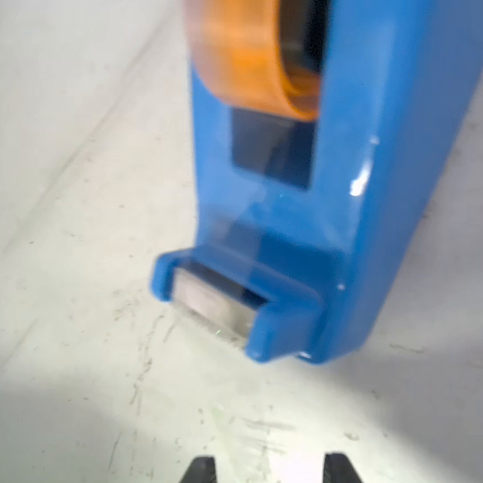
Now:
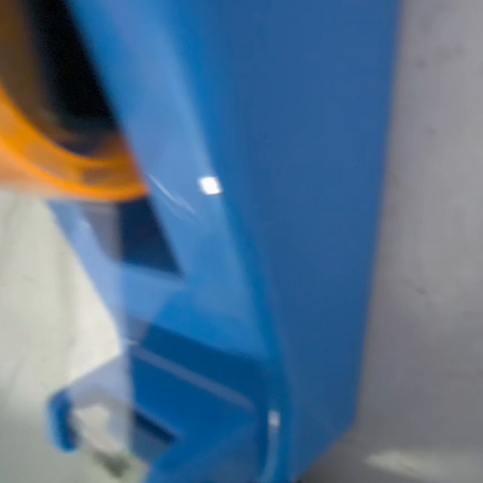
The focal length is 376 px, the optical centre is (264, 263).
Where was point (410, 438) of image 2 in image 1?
[476, 341]
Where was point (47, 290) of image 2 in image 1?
[93, 244]
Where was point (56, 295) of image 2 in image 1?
[104, 248]
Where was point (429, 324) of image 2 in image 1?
out of view
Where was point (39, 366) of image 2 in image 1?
[62, 324]
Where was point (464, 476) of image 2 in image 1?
out of view
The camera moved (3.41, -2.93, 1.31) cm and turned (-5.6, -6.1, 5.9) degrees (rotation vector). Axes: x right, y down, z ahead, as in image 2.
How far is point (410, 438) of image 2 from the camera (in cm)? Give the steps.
Match in image 1: (476, 341)
Lens distortion: small, but non-square pixels can throw off triangulation
Depth by eye ≈ 7.5 cm
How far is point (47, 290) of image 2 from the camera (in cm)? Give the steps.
Match in image 1: (93, 244)
Lens distortion: small
With the camera's turn undone = (93, 244) rotated by (5.6, 6.1, -5.9) degrees = (135, 224)
Parallax in x = 135 − 47 = 88 px
Pixels from centre = 135 − 264 = -129 px
Depth = (focal length × move right − pixels from centre × move ahead) / parallax = (376 × 3.41 − (-129) × 1.31) / 88 = (1282.16 − (-168.99)) / 88 = 1451.15 / 88 = 16.5 cm
